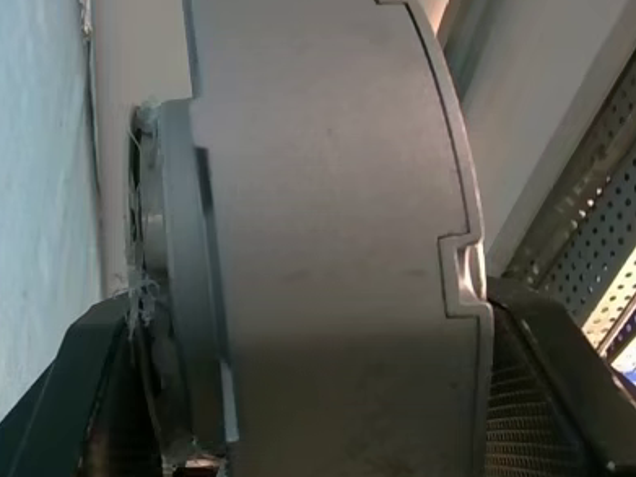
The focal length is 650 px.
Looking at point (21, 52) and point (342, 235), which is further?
point (21, 52)

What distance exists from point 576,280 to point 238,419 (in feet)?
2.987

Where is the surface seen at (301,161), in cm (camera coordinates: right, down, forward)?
(-0.2, -0.9, 7.3)

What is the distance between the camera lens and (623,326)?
3.104 ft

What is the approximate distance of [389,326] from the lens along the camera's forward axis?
2.82 inches

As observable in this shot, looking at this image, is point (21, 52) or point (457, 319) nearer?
point (457, 319)

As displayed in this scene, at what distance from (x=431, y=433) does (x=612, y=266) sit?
867 millimetres

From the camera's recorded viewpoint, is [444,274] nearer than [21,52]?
Yes

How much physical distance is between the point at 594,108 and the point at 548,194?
13.7 cm

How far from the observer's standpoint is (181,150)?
0.244 feet

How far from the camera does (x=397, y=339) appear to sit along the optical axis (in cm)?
7.2

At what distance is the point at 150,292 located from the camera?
0.075 metres

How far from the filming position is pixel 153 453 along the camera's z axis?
0.291ft

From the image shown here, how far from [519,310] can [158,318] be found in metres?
0.044

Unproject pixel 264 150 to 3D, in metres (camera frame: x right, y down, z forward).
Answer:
(-0.006, -0.010, 0.073)

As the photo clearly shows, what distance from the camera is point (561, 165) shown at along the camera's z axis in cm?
86.3

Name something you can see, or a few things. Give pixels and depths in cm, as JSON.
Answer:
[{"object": "housing", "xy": [339, 272], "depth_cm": 7.1}]

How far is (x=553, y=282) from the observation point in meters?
0.939
